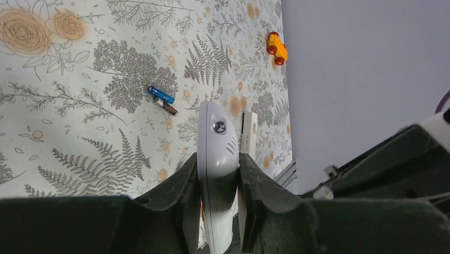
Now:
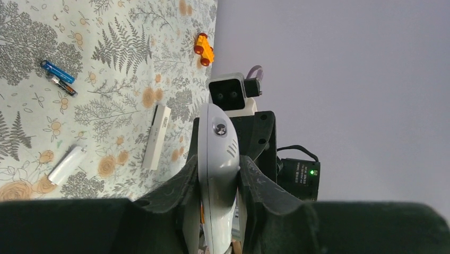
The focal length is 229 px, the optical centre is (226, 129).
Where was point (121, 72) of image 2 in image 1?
[208, 86]
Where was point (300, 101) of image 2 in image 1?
[402, 78]
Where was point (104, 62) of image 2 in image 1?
[194, 79]
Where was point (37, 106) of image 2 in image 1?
[150, 128]
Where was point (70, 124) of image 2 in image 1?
[176, 142]
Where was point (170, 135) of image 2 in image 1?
[258, 141]
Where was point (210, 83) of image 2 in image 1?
moved
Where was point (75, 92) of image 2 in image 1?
[176, 111]
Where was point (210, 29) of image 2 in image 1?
[278, 27]
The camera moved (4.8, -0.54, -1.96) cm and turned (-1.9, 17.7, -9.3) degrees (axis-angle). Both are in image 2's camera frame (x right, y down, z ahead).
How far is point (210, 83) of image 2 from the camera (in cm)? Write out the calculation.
Same point in image 1: it moved, so can't triangulate
Estimated depth ≈ 27.8 cm
